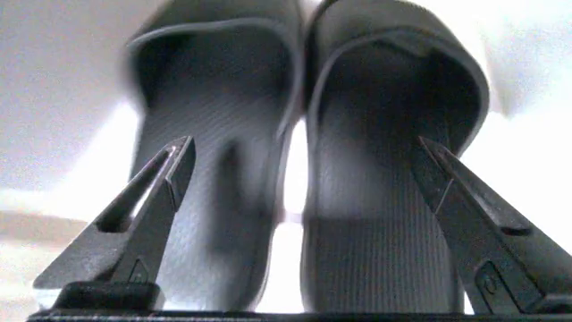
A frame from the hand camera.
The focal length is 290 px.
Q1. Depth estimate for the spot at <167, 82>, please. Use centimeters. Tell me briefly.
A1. About 20.7 cm from the camera.

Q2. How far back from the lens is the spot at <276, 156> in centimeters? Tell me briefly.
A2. The depth is 19.8 cm.

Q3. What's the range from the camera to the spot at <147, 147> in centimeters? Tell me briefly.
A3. The spot at <147, 147> sits about 18.9 cm away.

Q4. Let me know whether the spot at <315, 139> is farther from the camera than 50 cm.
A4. No.

